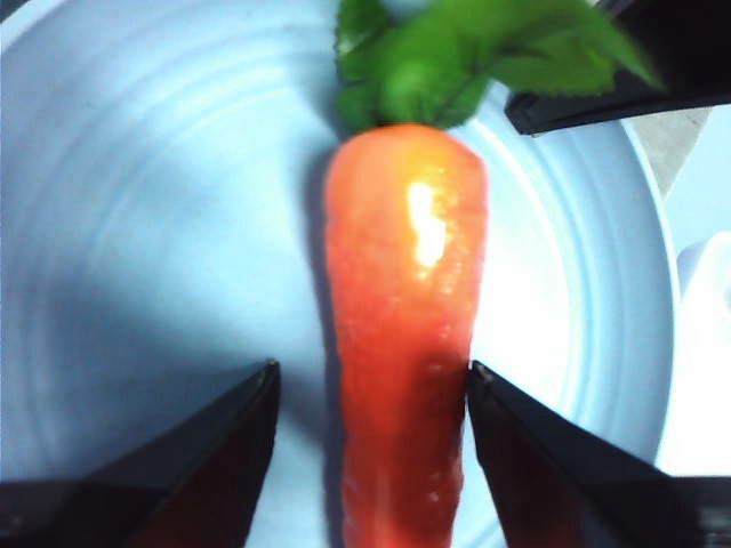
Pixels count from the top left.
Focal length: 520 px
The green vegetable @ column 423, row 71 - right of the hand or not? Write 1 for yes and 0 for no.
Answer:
1
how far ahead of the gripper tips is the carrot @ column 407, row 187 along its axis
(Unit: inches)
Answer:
Around 0.4 inches.
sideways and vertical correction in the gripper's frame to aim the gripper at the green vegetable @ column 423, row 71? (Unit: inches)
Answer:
0.4 inches right, 2.9 inches up.
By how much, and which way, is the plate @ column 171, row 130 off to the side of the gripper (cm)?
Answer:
5.0 centimetres left.
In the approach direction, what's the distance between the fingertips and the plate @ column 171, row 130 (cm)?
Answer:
Around 2.6 centimetres.
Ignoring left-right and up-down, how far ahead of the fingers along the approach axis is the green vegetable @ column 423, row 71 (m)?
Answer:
Around 0.023 metres.
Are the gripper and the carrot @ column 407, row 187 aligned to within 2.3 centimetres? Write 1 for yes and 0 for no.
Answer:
0
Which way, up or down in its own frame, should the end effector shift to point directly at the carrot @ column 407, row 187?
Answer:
Up.
